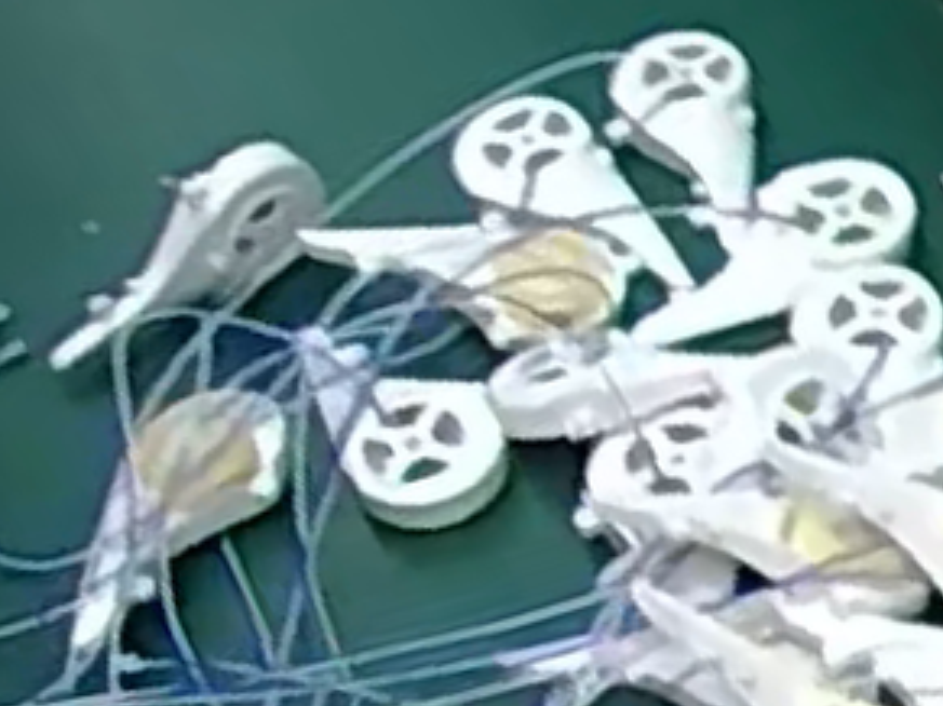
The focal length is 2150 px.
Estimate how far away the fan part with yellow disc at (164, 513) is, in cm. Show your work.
Endpoints: (73, 606), (286, 418)
Actual span ≈ 7.8 cm
Span in pixels = sqrt((286 - 73)^2 + (606 - 418)^2) = 284 px
Depth = focal length * actual span / span in pixels = 2150 * 7.8 / 284 = 59.0 cm
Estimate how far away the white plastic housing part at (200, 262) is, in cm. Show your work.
Endpoints: (50, 367), (310, 163)
Actual span ≈ 10.0 cm
Span in pixels = sqrt((310 - 50)^2 + (367 - 163)^2) = 330 px
Depth = focal length * actual span / span in pixels = 2150 * 10.0 / 330 = 65.2 cm
